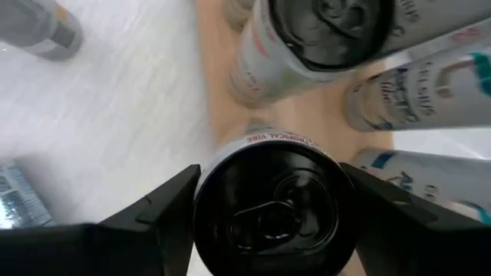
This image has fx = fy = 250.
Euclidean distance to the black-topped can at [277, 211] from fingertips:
0.027 m
